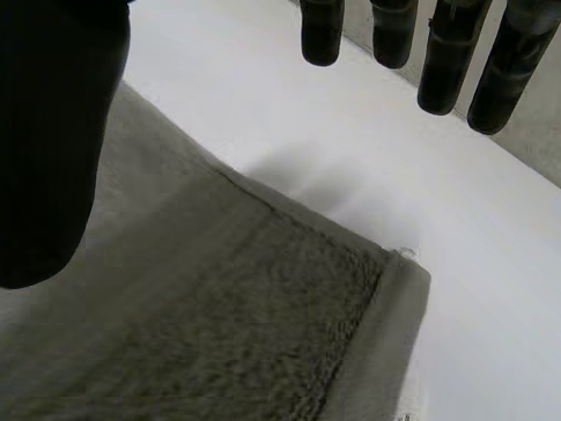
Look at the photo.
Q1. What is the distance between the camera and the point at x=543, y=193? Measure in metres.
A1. 0.448 metres.

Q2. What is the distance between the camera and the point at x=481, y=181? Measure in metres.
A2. 0.403 metres.

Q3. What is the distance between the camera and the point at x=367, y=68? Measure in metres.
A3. 0.474 metres.

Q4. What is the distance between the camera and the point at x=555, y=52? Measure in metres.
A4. 0.439 metres.

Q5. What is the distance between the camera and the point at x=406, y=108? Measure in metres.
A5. 0.441 metres.

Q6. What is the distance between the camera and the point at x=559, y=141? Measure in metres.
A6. 0.467 metres.

